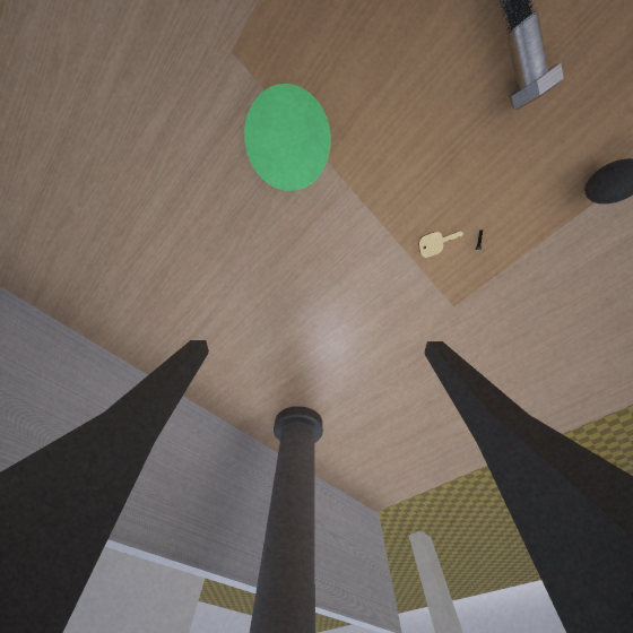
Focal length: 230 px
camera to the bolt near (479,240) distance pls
273 millimetres

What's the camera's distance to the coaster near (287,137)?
229 millimetres

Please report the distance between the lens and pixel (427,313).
324 millimetres

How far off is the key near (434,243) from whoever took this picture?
276 millimetres

